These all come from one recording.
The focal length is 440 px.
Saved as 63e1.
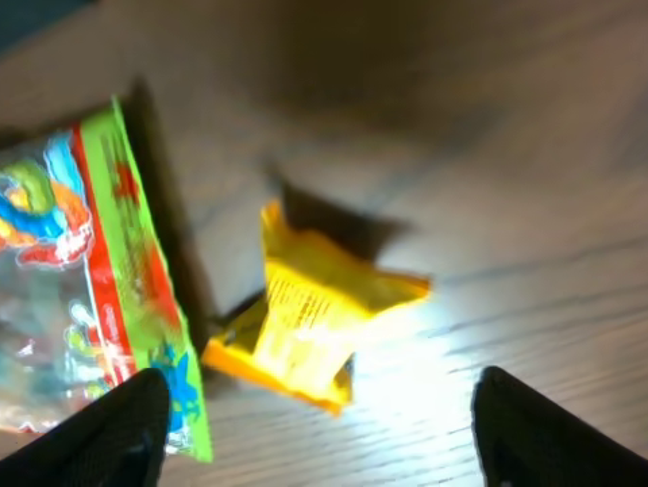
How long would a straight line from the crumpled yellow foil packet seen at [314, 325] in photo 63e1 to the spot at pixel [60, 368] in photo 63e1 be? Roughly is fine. 10 centimetres
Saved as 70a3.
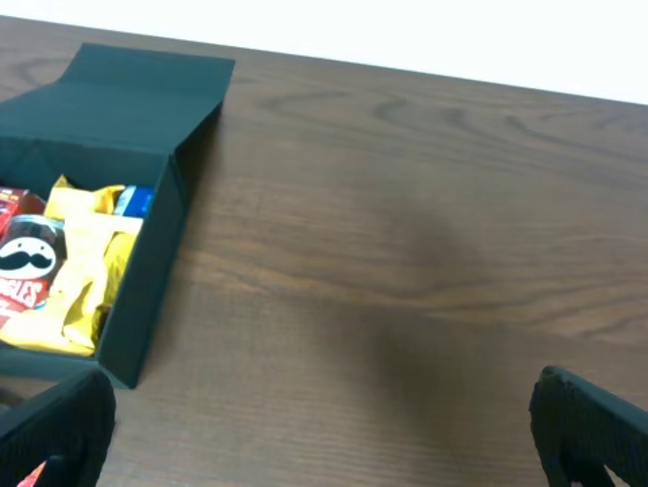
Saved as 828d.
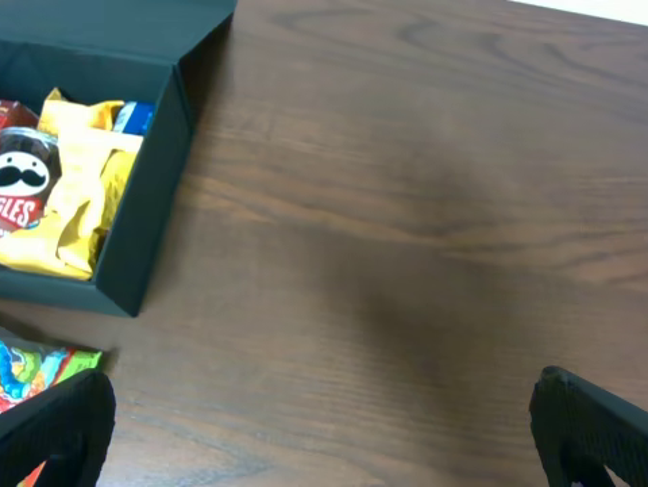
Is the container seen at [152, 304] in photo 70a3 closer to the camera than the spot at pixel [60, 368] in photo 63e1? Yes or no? no
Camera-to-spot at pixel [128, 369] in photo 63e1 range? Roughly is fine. 16 centimetres
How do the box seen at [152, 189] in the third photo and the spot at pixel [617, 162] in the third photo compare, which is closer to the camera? the box seen at [152, 189] in the third photo
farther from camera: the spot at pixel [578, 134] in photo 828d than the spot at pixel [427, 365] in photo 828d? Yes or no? yes
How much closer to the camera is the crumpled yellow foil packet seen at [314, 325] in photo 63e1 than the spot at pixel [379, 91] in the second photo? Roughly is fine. 41 centimetres
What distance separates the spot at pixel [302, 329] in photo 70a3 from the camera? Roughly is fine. 38 centimetres
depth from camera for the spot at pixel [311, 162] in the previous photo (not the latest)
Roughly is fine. 49 centimetres
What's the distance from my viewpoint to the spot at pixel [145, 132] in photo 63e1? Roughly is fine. 17 centimetres
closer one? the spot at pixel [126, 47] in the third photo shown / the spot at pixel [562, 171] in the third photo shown the spot at pixel [126, 47] in the third photo shown
